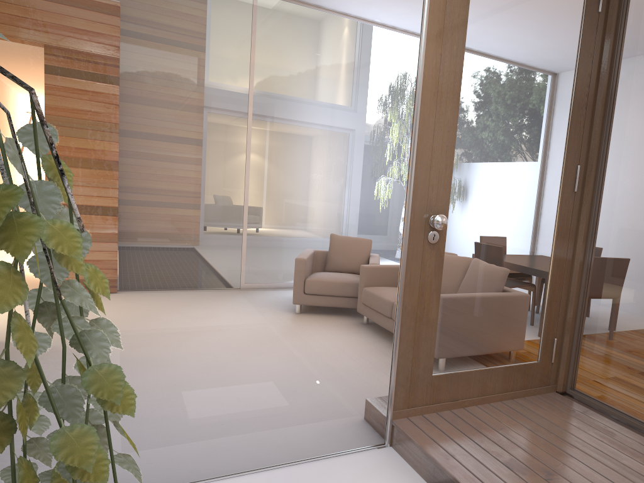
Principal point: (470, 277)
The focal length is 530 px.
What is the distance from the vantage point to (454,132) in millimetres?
2483

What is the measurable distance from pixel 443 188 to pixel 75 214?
7.34 feet

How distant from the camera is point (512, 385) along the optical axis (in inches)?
117

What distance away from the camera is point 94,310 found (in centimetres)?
28

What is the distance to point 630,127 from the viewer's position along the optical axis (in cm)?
281

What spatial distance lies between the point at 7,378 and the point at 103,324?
111mm

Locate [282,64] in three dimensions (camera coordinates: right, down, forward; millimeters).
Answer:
(-737, -816, 2028)

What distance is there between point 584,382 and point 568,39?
188cm

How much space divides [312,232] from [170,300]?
58cm

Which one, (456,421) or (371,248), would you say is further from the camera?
(456,421)

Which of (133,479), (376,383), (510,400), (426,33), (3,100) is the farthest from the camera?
(510,400)

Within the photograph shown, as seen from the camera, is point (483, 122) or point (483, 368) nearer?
point (483, 122)

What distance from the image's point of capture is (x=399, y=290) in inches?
97.4

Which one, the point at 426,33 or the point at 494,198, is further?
the point at 494,198

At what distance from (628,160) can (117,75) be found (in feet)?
7.48

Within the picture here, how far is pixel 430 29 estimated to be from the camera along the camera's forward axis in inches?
91.4

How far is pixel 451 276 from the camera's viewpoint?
8.63ft

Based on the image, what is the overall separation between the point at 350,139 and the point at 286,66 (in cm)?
36

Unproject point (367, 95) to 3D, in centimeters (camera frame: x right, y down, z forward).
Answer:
(-45, -76, 223)

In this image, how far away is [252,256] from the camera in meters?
2.09

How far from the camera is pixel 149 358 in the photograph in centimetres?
196

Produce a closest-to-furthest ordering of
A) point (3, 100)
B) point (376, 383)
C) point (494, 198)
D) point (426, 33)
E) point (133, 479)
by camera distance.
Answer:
point (3, 100) < point (133, 479) < point (426, 33) < point (376, 383) < point (494, 198)

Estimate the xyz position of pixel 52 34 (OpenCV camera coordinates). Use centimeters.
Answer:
(-132, -76, 165)
